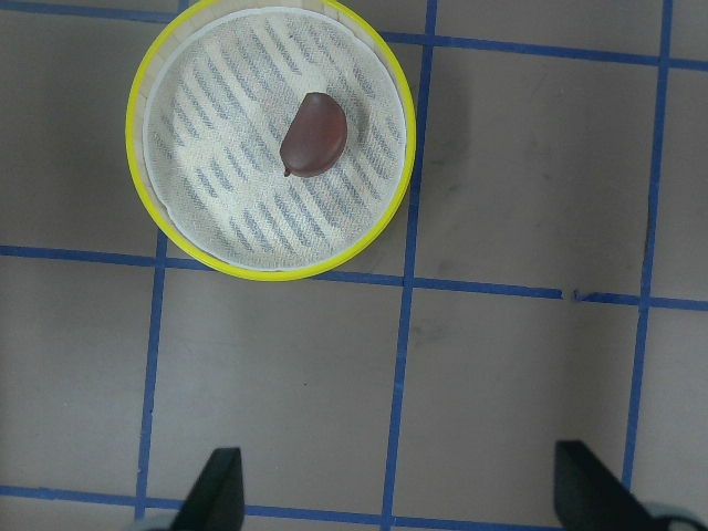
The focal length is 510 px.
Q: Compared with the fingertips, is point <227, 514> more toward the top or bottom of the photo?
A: bottom
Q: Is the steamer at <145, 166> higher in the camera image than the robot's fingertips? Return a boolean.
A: true
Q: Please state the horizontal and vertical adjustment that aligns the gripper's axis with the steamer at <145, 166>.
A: left 180 millimetres; up 114 millimetres
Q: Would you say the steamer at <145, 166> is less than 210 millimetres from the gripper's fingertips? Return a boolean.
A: false
